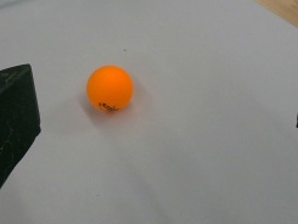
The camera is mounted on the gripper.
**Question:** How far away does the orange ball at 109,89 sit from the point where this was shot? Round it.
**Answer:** 8 inches.

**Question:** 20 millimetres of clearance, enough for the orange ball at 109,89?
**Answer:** Nope.

